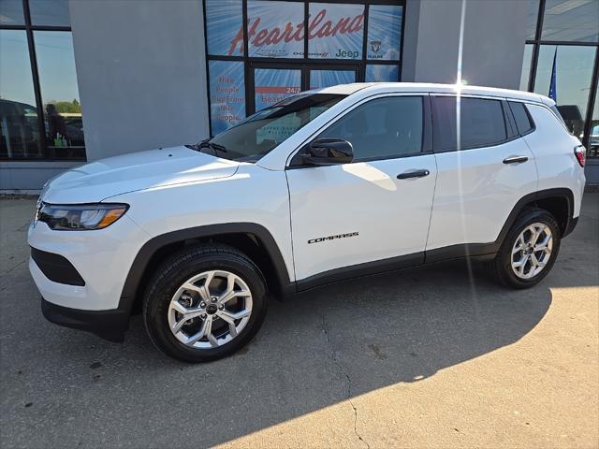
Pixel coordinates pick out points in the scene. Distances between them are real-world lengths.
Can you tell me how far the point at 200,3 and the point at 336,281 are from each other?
243 inches

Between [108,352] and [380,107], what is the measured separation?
2.65 meters

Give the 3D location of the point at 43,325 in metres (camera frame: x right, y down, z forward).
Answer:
(-1.99, 0.78, 3.34)

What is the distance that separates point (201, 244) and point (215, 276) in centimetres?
22

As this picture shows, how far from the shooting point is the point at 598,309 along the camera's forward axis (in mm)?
3705

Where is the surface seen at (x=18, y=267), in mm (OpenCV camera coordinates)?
(-2952, 457, 4512)

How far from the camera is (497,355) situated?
2969mm

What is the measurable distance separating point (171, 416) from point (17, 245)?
4.05 metres

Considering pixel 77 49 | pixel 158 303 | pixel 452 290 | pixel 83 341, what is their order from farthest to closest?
pixel 77 49 → pixel 452 290 → pixel 83 341 → pixel 158 303

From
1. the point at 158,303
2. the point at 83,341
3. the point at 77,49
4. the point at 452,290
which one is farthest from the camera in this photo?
the point at 77,49

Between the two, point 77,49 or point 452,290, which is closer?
point 452,290

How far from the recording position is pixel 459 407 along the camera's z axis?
247 centimetres

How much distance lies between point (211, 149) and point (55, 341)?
1.83 meters

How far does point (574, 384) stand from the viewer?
2.69 m

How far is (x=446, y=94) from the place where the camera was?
3.51m

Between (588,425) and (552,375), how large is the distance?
44 cm

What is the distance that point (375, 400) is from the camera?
252cm

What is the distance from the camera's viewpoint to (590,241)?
567cm

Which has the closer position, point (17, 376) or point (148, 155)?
point (17, 376)

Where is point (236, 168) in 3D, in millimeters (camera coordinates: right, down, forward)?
(-412, -363, 2805)

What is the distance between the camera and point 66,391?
2.57 m

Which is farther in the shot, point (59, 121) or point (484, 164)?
point (59, 121)

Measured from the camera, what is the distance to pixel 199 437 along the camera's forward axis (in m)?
2.23
